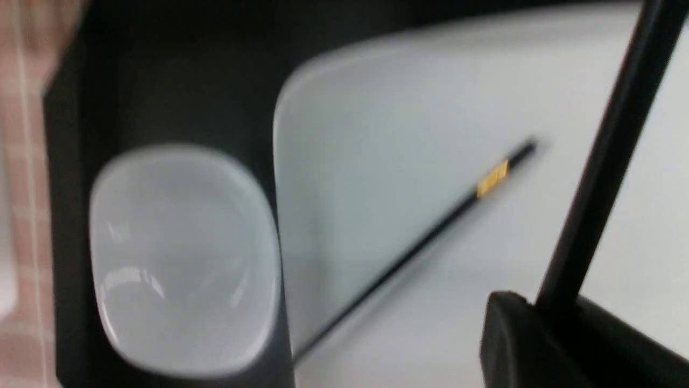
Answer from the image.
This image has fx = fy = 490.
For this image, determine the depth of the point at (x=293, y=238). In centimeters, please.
The point at (x=293, y=238) sits about 31.6 centimetres away.
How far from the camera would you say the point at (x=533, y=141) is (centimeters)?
About 28.2 centimetres from the camera.
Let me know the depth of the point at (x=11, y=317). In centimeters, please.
About 37.8 centimetres.
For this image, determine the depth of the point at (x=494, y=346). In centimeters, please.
About 9.6 centimetres.
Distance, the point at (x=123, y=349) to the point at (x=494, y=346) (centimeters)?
I'd say 30.7 centimetres.
